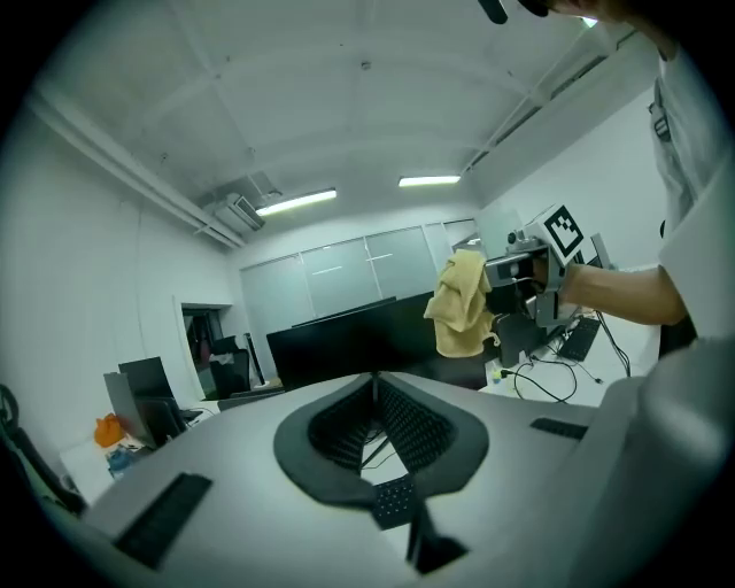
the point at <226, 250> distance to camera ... 106.0 inches
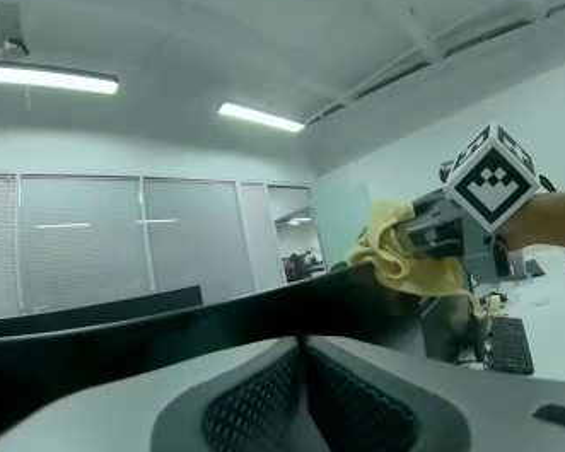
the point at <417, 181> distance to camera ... 126.3 inches
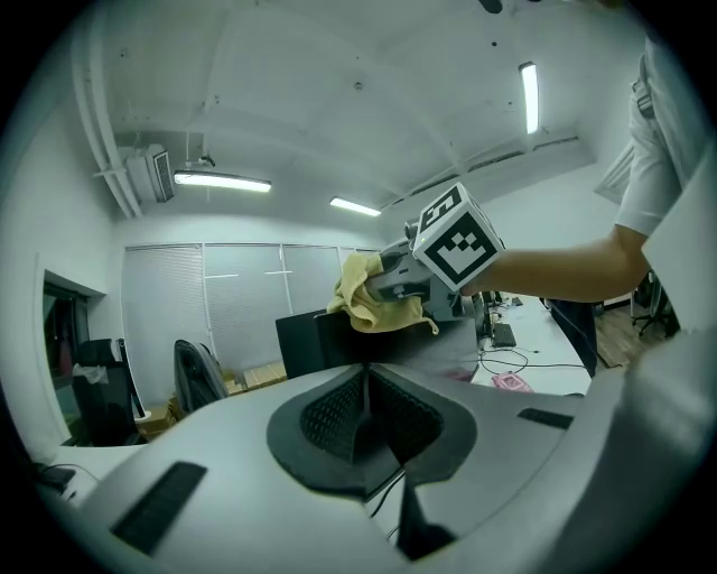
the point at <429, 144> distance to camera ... 95.8 inches
